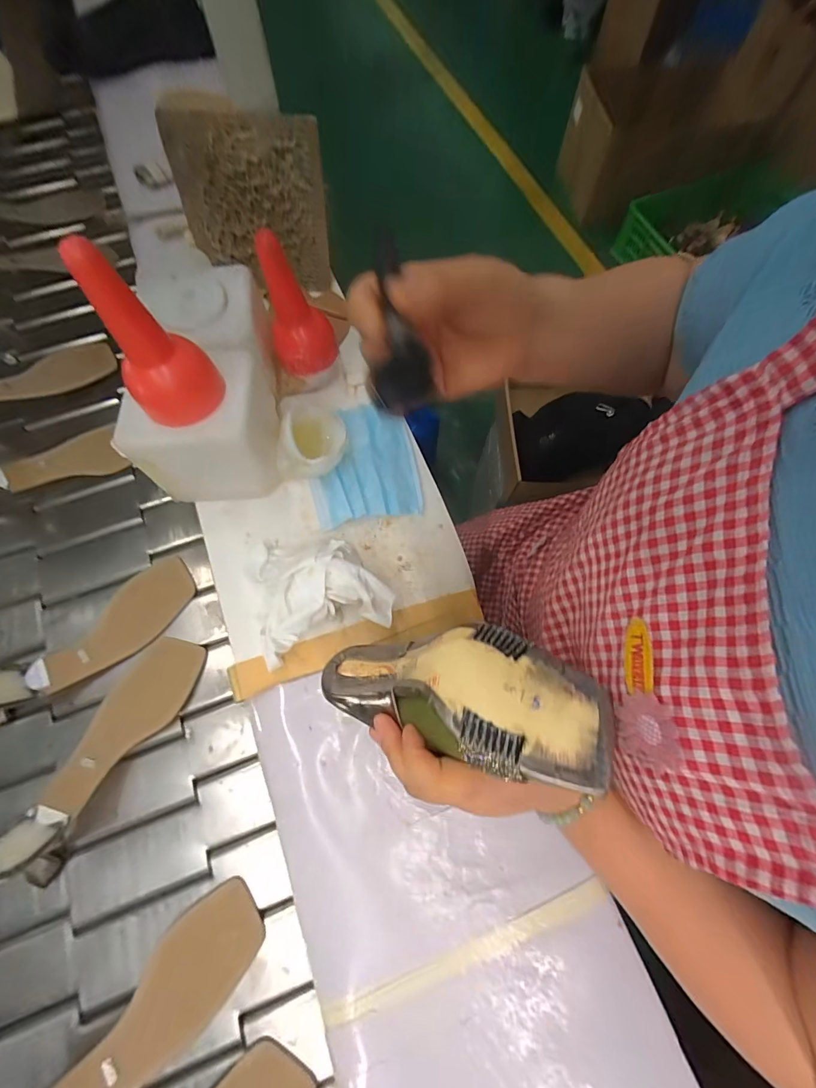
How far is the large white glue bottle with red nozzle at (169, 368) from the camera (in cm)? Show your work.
Edges: (63, 240), (272, 490)
True span ≈ 30.2 cm
Span in the image = √((272 − 63)² + (490 − 240)²) = 326 px
Focal length ≈ 410 px
Distance = focal length × true span / span in the image = 410 × 30.2 / 326 = 38.0 cm
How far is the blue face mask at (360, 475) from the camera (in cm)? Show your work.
Edges: (367, 404), (367, 518)
True span ≈ 13.1 cm
Span in the image = 518 − 404 = 114 px
Distance = focal length × true span / span in the image = 410 × 13.1 / 114 = 47.1 cm
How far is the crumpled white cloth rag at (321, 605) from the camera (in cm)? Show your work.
Edges: (261, 646), (395, 596)
True span ≈ 13.8 cm
Span in the image = √((395 − 261)² + (646 − 596)²) = 143 px
Distance = focal length × true span / span in the image = 410 × 13.8 / 143 = 39.6 cm
